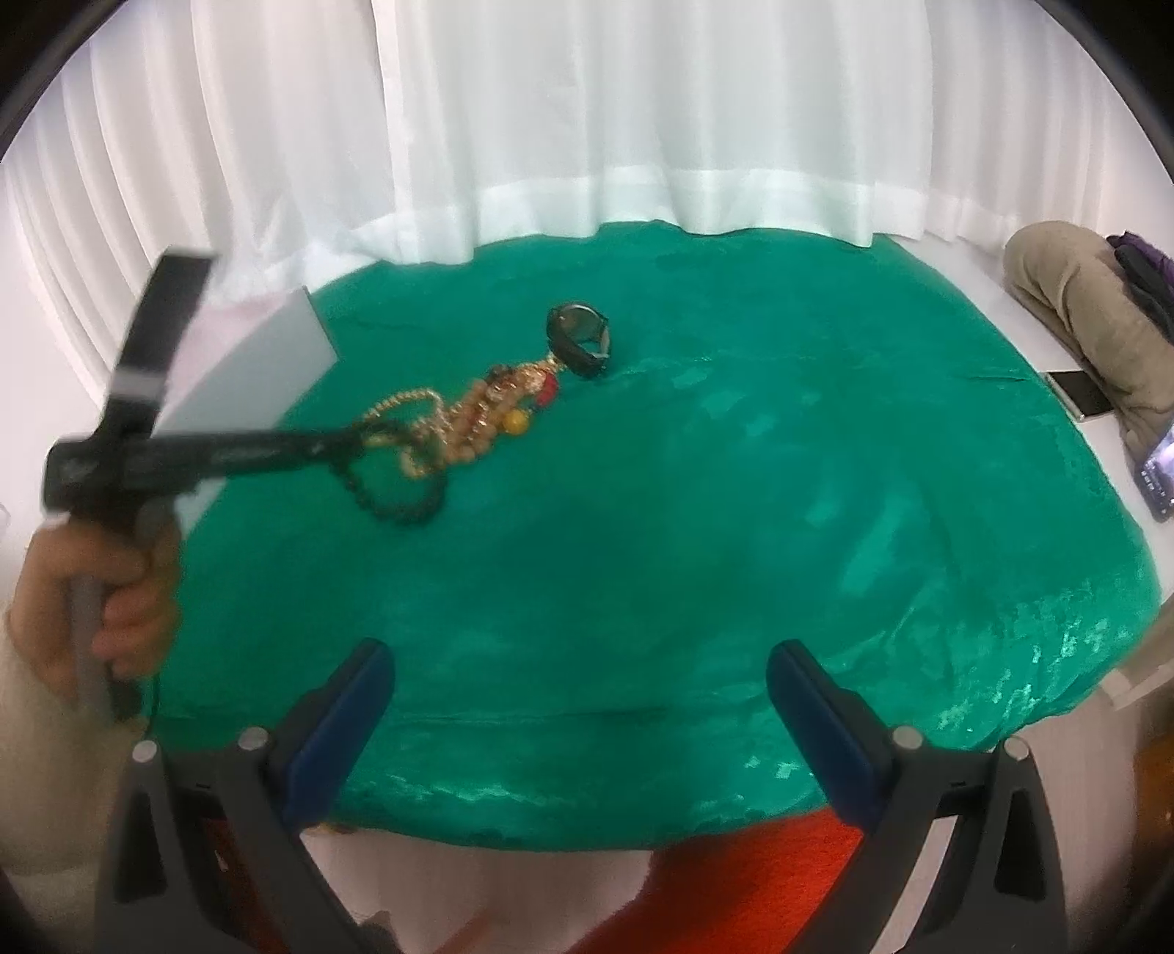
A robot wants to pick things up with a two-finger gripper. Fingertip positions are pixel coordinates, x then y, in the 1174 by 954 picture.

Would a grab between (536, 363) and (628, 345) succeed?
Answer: Yes

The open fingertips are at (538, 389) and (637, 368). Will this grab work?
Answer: No

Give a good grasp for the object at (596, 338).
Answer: [[537, 354], [623, 344]]

